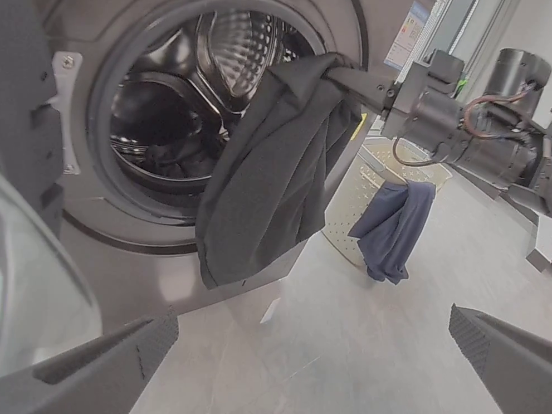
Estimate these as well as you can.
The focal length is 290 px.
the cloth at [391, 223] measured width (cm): 17.2
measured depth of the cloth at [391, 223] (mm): 761
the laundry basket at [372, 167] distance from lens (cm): 81.8
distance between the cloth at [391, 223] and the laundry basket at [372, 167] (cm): 16.9
